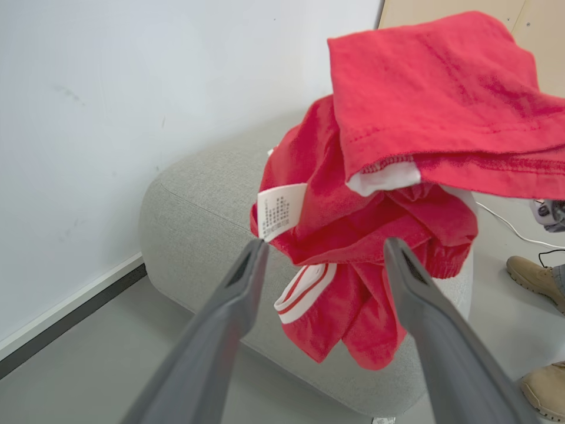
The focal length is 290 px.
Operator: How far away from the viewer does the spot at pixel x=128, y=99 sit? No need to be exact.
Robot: about 53 centimetres
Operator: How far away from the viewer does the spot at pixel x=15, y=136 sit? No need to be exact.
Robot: about 42 centimetres
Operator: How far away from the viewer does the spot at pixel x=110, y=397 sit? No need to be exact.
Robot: about 54 centimetres
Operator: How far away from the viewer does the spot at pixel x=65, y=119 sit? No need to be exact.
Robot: about 47 centimetres
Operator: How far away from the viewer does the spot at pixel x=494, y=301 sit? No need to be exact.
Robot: about 75 centimetres
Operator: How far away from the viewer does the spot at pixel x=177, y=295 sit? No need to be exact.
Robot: about 53 centimetres
